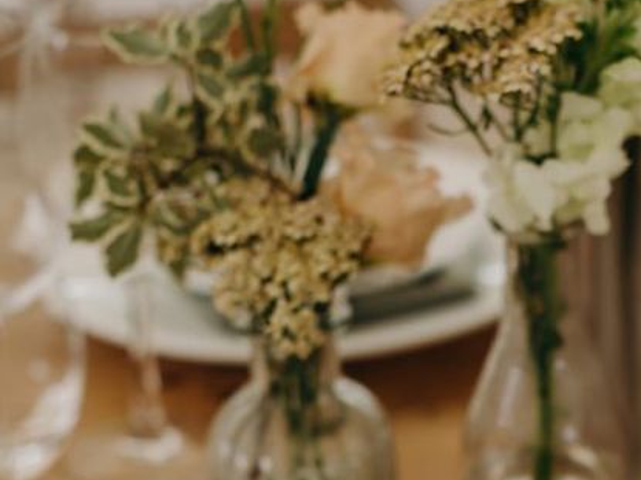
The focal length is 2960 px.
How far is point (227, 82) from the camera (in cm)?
103.4
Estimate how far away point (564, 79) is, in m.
0.988
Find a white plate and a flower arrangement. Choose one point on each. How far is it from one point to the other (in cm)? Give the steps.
White plate: pixel (230, 346), depth: about 124.9 cm
Flower arrangement: pixel (271, 244), depth: about 100.4 cm
Offset in the image plane: about 6.3 cm
Depth offset = 124.9 - 100.4 = 24.5 cm
Total distance = sqrt(offset in the image plane^2 + depth offset^2) = sqrt(6.3^2 + 24.5^2) = 25.3 cm
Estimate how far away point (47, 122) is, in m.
1.217
